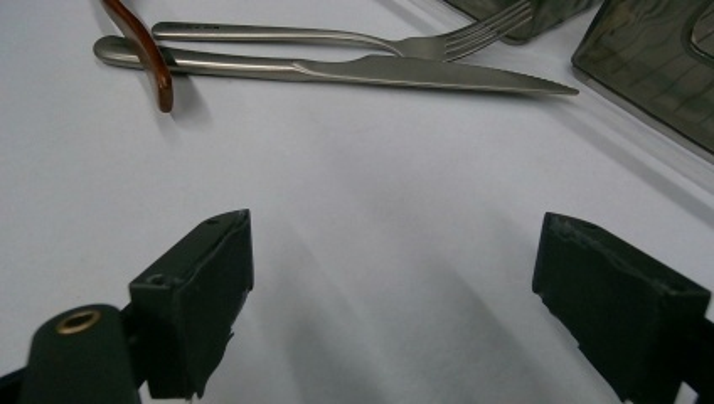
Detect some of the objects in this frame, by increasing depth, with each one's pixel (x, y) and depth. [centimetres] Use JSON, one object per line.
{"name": "transparent gray plastic container", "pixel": [654, 58], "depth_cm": 14.7}
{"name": "brown curved object", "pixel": [160, 66], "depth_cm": 16.4}
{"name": "silver table knife", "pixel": [117, 51], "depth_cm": 17.9}
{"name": "silver fork", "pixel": [457, 44], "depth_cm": 18.2}

